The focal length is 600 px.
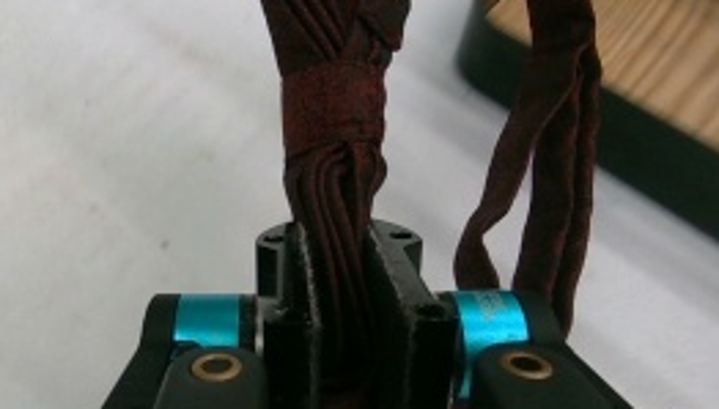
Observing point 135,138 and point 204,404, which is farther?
point 135,138

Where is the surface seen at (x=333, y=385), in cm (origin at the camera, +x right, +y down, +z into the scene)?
(-0.4, 2.7, 8.7)

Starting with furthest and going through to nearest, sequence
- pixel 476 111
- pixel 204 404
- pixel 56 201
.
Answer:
pixel 476 111 > pixel 56 201 > pixel 204 404

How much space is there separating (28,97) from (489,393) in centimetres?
19.5

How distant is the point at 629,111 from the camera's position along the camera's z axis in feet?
0.63

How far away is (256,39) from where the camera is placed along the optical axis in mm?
227

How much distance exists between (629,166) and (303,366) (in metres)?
0.17

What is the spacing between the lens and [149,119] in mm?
201

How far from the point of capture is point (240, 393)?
0.204 feet

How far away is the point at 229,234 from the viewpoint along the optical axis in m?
0.18

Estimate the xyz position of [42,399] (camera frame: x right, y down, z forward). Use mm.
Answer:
(-85, 53, 147)

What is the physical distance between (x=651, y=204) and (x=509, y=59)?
6.7 centimetres

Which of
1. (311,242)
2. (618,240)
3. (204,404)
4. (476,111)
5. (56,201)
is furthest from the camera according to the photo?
(476,111)

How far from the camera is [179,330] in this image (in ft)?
0.25

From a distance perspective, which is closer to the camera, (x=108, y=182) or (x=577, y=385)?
(x=577, y=385)

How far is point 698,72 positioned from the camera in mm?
234

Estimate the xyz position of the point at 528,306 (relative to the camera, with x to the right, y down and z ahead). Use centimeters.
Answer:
(2.3, 1.4, 8.6)

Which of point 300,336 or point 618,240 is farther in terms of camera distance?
point 618,240

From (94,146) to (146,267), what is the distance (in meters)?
0.05

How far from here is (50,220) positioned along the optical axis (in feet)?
0.57

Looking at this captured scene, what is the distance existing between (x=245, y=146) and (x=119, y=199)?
1.78 inches

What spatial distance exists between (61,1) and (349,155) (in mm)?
193

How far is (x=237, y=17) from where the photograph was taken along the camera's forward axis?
23.2 cm
